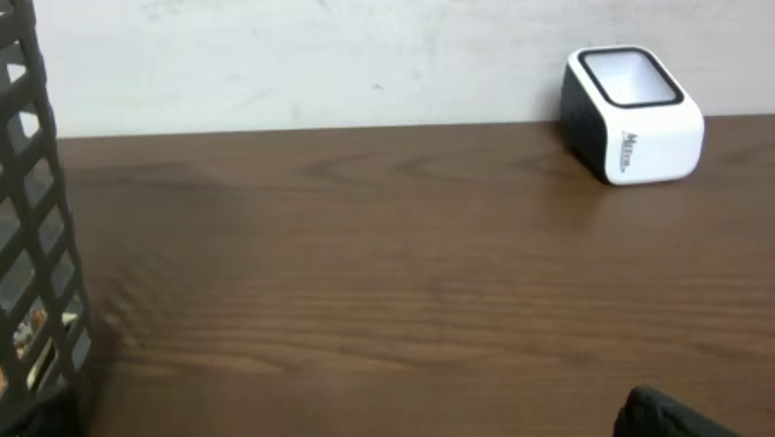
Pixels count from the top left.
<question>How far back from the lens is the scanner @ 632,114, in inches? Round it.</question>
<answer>Maybe 18in.</answer>
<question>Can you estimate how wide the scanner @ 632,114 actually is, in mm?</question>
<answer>The scanner @ 632,114: about 123mm.</answer>
